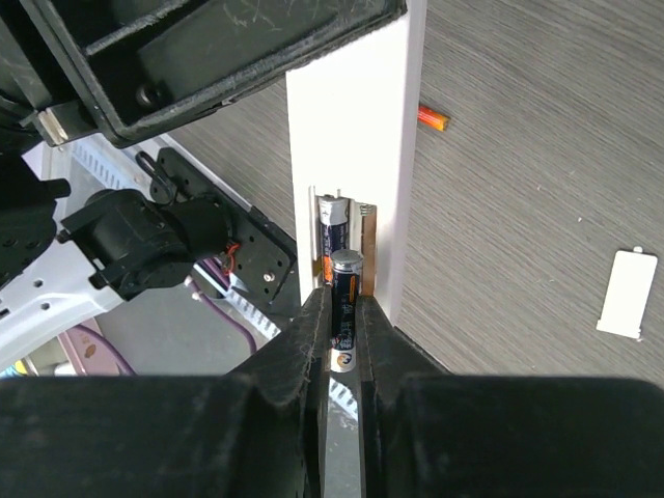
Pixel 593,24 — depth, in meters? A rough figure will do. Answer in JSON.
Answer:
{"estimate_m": 0.26}
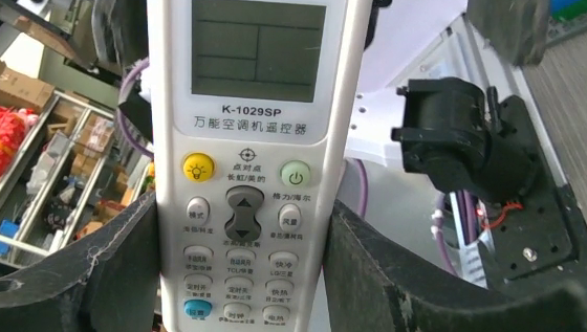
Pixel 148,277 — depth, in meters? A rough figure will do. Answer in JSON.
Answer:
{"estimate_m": 0.12}
